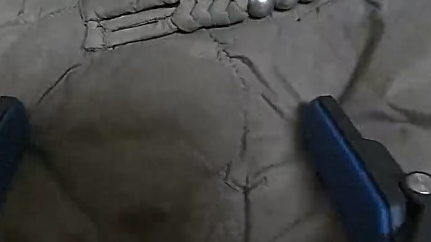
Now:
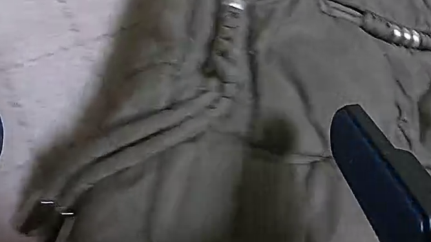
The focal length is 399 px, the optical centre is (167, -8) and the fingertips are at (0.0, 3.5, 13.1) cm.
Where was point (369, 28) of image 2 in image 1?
[193, 25]
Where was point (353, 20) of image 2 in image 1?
[154, 33]
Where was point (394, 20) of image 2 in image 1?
out of view
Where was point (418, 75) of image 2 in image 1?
[329, 51]
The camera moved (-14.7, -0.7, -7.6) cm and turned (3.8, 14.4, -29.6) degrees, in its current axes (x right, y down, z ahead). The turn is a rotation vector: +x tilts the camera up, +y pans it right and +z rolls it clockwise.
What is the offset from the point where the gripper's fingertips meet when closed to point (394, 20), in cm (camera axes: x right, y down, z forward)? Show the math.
In image 1: out of view, so can't triangulate
Estimated depth ~ 21.8 cm
Right of the camera ~ 14.0 cm
Down from the camera ~ 1.8 cm
Offset = (right, down, depth) - fingertips = (14.0, 1.8, 21.8) - (0.0, 3.5, 13.1) = (14.0, -1.7, 8.7) cm
Would closing now pinch that exact spot? no
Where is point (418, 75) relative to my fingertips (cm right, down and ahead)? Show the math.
In image 1: (329, 51)
Lens distortion: too large to triangulate
Estimated depth ~ 19.6 cm
Right of the camera ~ 14.6 cm
Down from the camera ~ 4.9 cm
Offset = (right, down, depth) - fingertips = (14.6, 4.9, 19.6) - (0.0, 3.5, 13.1) = (14.6, 1.4, 6.5) cm
Would closing now pinch that exact spot? no
